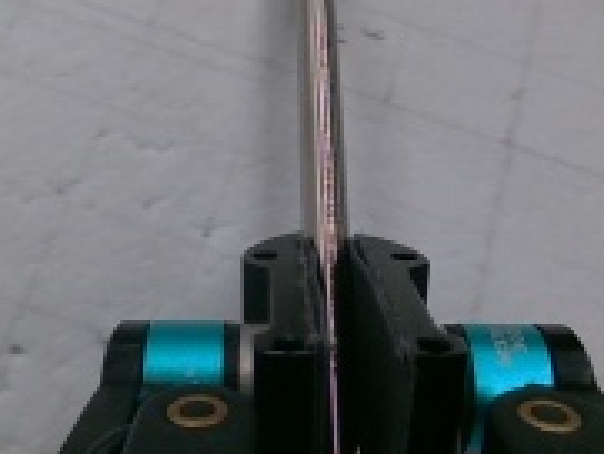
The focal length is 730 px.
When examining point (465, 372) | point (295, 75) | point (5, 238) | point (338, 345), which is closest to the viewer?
point (465, 372)

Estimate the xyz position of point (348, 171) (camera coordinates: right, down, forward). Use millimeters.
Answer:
(8, -10, 132)

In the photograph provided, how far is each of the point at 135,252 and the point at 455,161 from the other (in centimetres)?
6.1

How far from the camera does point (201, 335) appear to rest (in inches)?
3.00

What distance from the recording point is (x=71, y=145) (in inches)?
4.95

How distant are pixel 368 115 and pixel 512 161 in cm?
2.8

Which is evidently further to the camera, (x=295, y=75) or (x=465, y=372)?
(x=295, y=75)

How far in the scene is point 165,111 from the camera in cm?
13.1

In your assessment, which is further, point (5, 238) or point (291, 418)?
point (5, 238)

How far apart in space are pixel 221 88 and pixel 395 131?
0.033 meters

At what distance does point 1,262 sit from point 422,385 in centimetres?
7.6

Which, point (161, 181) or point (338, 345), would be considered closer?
point (338, 345)

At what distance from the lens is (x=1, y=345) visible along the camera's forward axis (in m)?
0.111

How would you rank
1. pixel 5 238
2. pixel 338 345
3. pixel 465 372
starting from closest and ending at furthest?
1. pixel 465 372
2. pixel 338 345
3. pixel 5 238

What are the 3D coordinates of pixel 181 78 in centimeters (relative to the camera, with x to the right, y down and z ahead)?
(-2.2, -2.7, 13.4)

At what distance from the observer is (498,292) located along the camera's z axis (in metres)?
0.128

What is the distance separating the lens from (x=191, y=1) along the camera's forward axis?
0.141 metres

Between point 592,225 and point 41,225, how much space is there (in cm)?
9.8

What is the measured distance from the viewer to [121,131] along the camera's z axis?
12.8 cm

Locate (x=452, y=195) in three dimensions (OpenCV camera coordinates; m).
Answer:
(0.027, -0.006, 0.134)

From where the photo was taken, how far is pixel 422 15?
0.486 feet

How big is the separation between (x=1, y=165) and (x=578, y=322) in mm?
103

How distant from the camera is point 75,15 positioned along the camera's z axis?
0.136 m
